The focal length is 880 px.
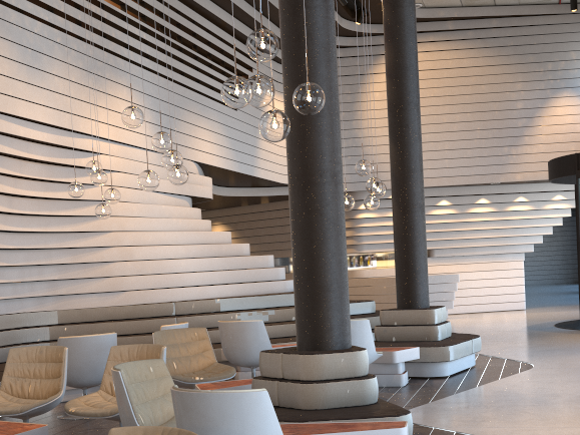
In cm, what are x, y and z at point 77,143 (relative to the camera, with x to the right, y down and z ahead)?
(-236, -81, 988)

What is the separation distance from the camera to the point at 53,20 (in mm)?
9524

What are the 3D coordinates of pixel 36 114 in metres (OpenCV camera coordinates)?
(-2.57, -1.03, 9.03)

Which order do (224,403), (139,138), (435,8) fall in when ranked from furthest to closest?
(435,8) → (139,138) → (224,403)

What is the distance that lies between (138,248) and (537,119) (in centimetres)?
1021

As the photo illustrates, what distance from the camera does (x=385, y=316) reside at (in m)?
10.1

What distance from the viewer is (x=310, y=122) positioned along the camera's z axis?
5915mm

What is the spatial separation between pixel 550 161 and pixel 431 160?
140 inches

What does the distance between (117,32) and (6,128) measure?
2853 mm

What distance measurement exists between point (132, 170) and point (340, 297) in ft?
19.0

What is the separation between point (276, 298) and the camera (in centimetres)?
1154

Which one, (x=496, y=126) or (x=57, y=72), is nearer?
(x=57, y=72)

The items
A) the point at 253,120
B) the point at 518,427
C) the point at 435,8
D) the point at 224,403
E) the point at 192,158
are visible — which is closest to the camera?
the point at 224,403

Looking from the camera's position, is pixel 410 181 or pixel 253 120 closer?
pixel 410 181

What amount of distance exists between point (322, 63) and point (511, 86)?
42.5 ft

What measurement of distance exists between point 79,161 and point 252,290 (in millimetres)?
2987

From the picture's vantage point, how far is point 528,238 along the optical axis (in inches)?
766

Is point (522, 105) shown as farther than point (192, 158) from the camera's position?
Yes

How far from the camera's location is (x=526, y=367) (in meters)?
9.88

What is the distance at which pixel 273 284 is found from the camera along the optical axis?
11933 mm

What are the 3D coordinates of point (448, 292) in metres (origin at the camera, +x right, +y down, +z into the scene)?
(3.26, 1.55, 18.22)

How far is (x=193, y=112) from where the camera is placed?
1326cm

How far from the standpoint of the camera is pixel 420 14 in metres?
17.7
